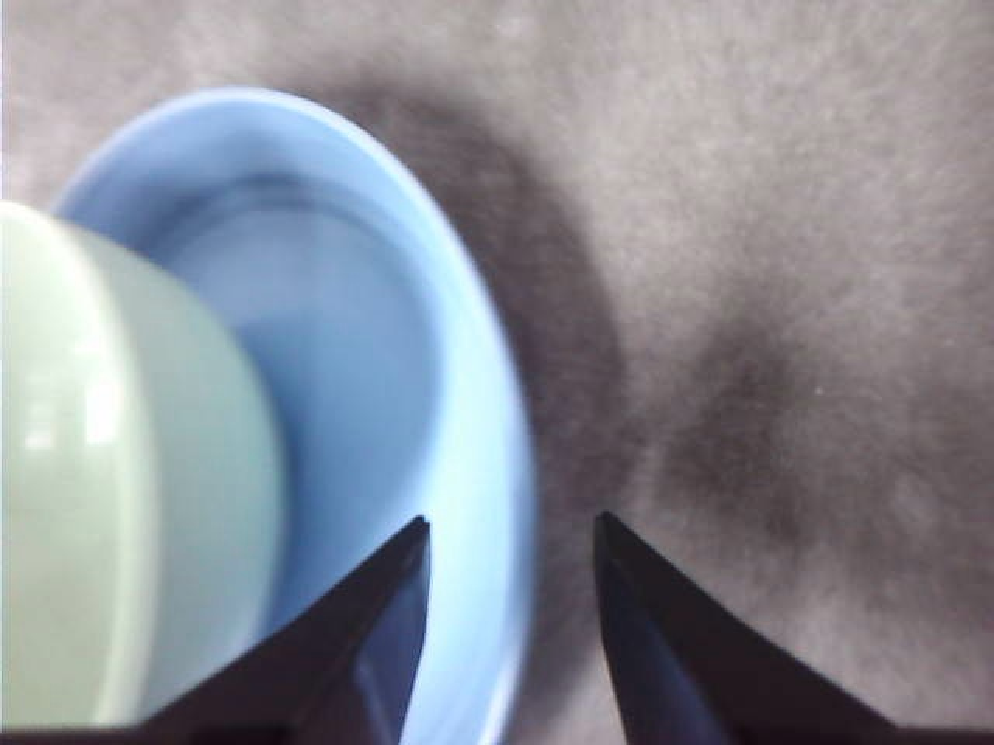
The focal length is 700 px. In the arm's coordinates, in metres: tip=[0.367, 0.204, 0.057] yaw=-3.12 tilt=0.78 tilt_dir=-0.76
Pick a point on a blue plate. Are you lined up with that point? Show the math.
Blue plate: pixel (246, 190)
Spot straight below the gripper: (584, 530)
Offset right in the image ≈ -0.093 m
Offset up in the image ≈ 0.088 m
Image right, in the arm's axes = (cos(yaw), sin(yaw)) = (cos(-3.12), sin(-3.12)) = (-1.000, -0.022)
Image up, in the arm's axes = (-sin(yaw), cos(yaw)) = (0.022, -1.000)
Move = offset right · image right + offset up · image up = -0.093 · (-1.000, -0.022) + 0.088 · (0.022, -1.000) = (0.095, -0.086) m
Target = tip + move = (0.367, 0.204) + (0.095, -0.086) = (0.462, 0.118) m
Distance to move = √(0.095² + (-0.086)²) = 0.128 m
Lined up (within 0.02 m)? 0.128 ≥ 0.02, so no
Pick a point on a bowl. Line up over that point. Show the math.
Bowl: pixel (143, 472)
Spot straight below the gripper: (584, 530)
Offset right in the image ≈ -0.053 m
Offset up in the image ≈ 0.011 m
Image right, in the arm's axes = (cos(yaw), sin(yaw)) = (cos(-3.12), sin(-3.12)) = (-1.000, -0.022)
Image up, in the arm's axes = (-sin(yaw), cos(yaw)) = (0.022, -1.000)
Move = offset right · image right + offset up · image up = -0.053 · (-1.000, -0.022) + 0.011 · (0.022, -1.000) = (0.053, -0.010) m
Target = tip + move = (0.367, 0.204) + (0.053, -0.010) = (0.420, 0.194) m
Distance to move = √(0.053² + (-0.010)²) = 0.054 m
Lined up to begin with (within 0.02 m)? 0.054 ≥ 0.02, so no
